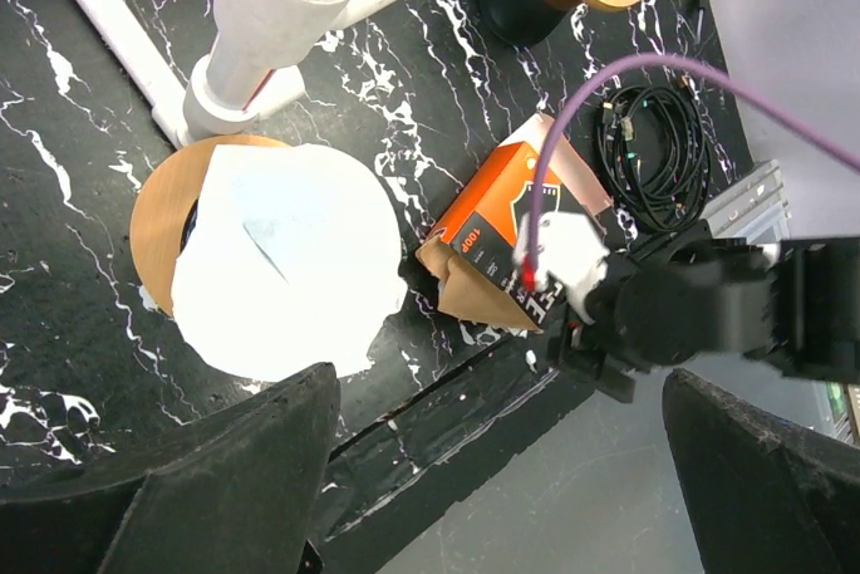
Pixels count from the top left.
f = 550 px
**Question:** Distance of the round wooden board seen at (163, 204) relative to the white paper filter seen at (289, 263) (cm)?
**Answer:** 7.0

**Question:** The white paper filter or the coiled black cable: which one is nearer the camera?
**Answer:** white paper filter

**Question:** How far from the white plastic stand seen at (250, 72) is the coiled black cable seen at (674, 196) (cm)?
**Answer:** 58.0

